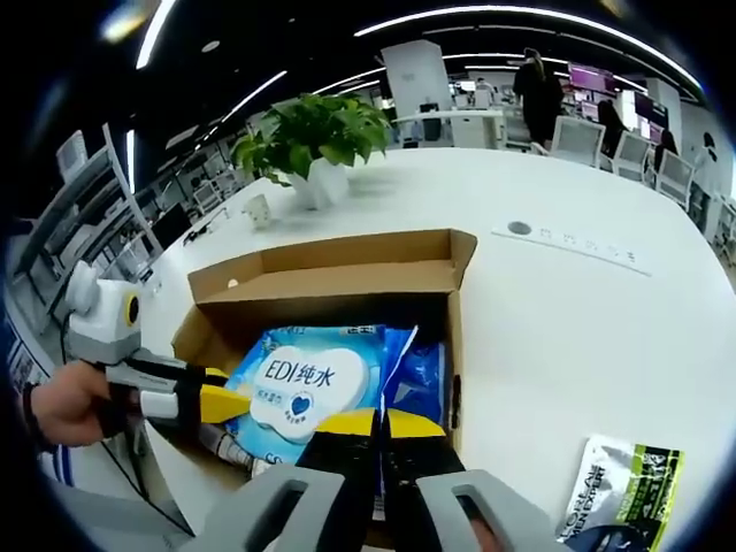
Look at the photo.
Is it the white tabletop at (552, 311) or the white pot at (323, 185) that's closer to the camera?

the white tabletop

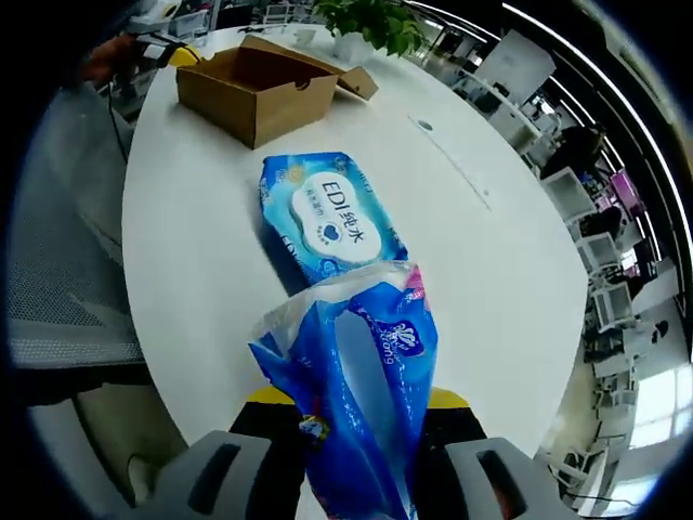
Is it the surface at (392, 229) or the surface at (279, 350) that's closer to the camera?

the surface at (279, 350)

